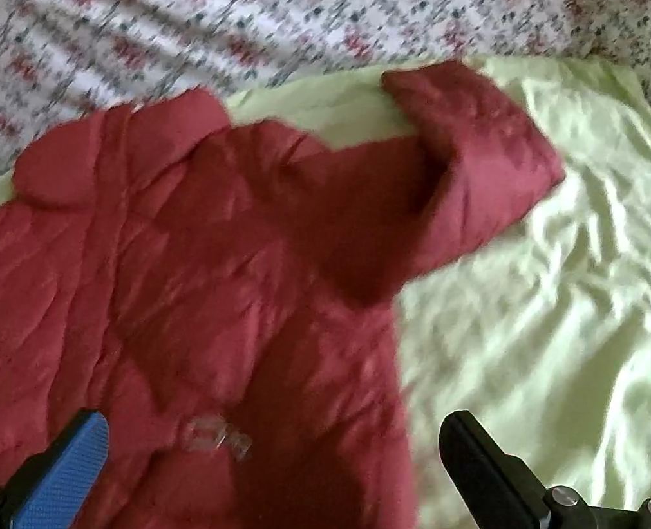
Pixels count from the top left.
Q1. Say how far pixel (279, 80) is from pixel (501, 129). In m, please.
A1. Close to 0.302 m.

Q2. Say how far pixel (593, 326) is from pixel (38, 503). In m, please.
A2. Close to 0.319 m.

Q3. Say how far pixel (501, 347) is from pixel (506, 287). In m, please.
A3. Close to 0.051 m.

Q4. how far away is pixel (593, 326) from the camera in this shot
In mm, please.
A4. Close to 241 mm.

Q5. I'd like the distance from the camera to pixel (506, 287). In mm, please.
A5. It's 271 mm away.

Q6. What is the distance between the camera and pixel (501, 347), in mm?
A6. 241 mm.

